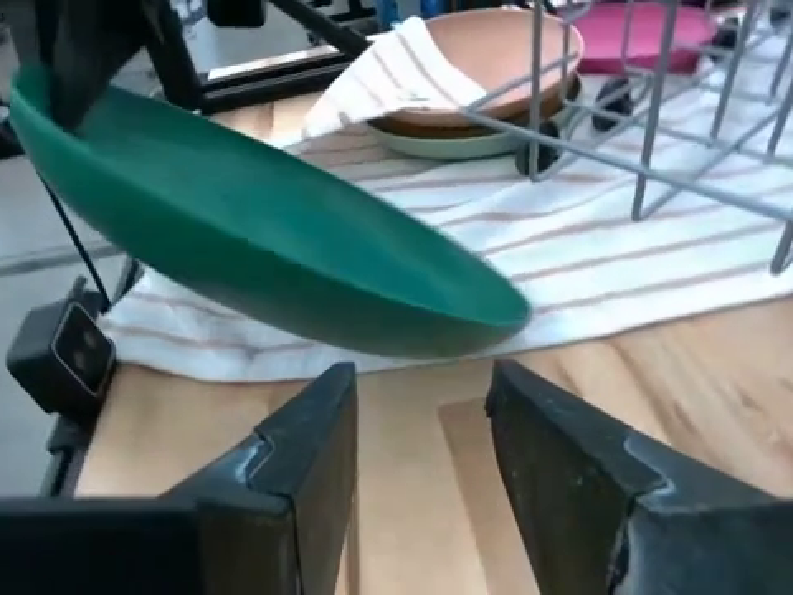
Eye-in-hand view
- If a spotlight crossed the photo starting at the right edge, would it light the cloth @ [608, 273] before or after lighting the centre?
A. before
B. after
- A.
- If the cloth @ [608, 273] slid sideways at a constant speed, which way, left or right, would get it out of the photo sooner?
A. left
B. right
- B.
